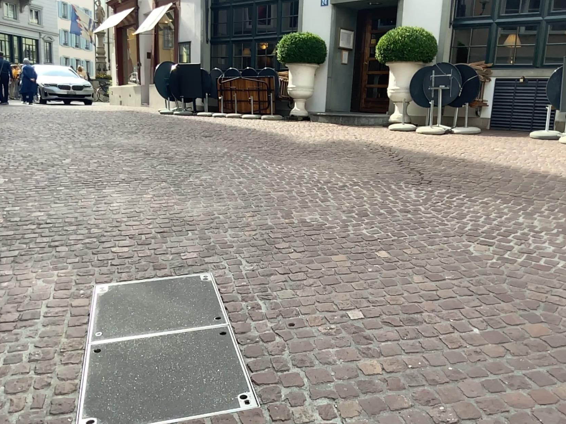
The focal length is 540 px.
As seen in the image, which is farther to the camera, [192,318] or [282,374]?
[192,318]

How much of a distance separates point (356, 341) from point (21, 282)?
1.92 m

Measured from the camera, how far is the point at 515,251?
11.7ft

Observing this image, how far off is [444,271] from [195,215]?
199cm

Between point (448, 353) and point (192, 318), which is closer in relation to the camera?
point (448, 353)

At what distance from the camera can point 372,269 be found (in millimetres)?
3281

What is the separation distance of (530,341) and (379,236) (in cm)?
152

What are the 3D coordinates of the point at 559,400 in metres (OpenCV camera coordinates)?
(1.05, 0.72, 2.06)

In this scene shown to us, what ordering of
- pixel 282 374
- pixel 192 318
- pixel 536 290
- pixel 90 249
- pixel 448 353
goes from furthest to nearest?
pixel 90 249 → pixel 536 290 → pixel 192 318 → pixel 448 353 → pixel 282 374

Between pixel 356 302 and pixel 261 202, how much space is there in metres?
1.99

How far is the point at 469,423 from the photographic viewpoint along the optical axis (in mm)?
1935

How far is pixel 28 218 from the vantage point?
4.20 metres

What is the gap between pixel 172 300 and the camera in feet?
9.44

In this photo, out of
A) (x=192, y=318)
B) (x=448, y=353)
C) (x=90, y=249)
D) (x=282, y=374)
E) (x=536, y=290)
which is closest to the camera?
(x=282, y=374)

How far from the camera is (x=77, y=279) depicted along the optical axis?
10.2 ft

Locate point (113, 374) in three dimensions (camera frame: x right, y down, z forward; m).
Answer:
(-0.70, 0.67, 2.22)

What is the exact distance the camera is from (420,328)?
2.59m

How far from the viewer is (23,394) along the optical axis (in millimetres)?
2076

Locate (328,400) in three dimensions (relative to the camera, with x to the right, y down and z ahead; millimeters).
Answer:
(174, 717, 2057)

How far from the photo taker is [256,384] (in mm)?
2155

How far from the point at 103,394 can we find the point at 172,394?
268mm

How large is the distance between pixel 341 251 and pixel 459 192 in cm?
193

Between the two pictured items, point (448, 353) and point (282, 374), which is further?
point (448, 353)
